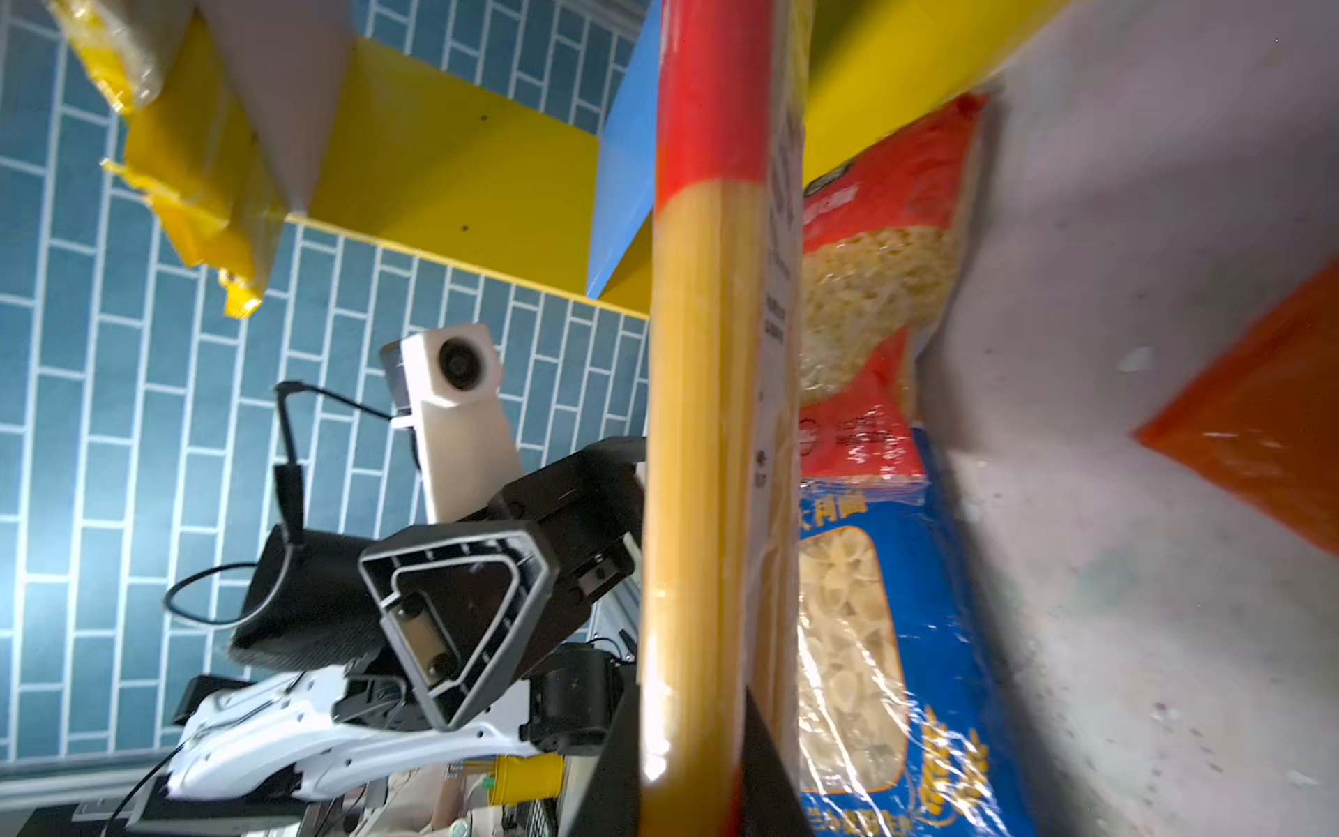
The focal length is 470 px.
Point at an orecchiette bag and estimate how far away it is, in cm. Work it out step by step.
Pixel: (886, 210)
Edge pixels: (839, 479), (901, 130)
Size in pixels = sqrt((901 - 839)^2 + (479 - 130)^2) = 354 px
Physical size: about 19.0 cm
Depth = focal length * physical size / size in pixels = 470 * 19.0 / 354 = 25.2 cm
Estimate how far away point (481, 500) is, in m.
0.199
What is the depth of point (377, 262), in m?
0.600
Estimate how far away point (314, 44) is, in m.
0.383
